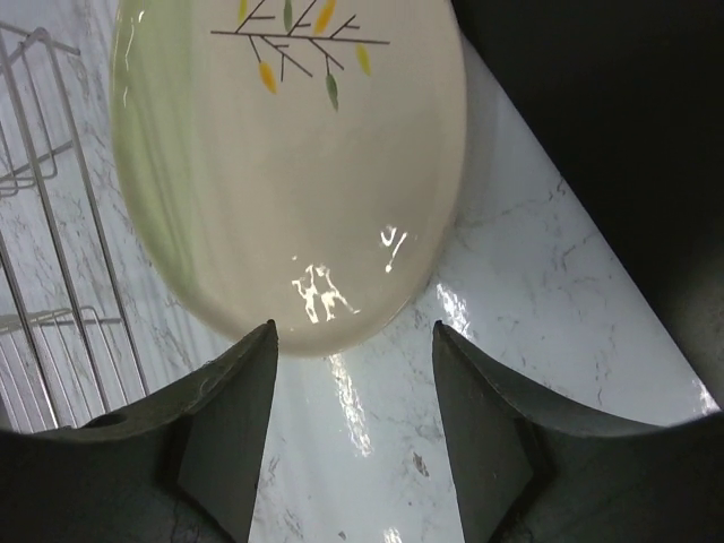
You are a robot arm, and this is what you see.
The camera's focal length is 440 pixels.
Operator: Give me the fingertip distance to the plate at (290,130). (Unit: inches) No need to be exact.
Robot: About 4 inches from the plate.
